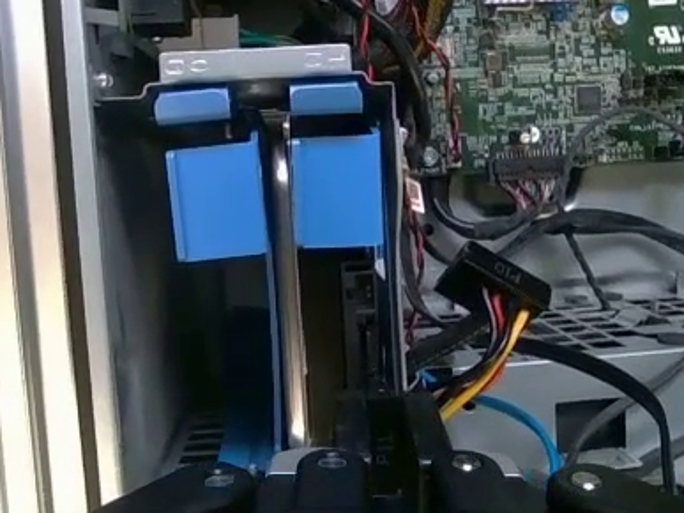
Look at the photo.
Q1. Depth of the disk at <342, 184> from the viewer?
A1. 16.4 centimetres

Q2. How far are the disk at <342, 184> and point <566, 384> from each other?
A2. 11.8 centimetres

Q3. I'm checking: point <529, 193> further than 10 centimetres from the camera? Return a boolean.
A3. true

Q4. Find the distance between point <380, 255> and the camera.
A4. 17.4 centimetres

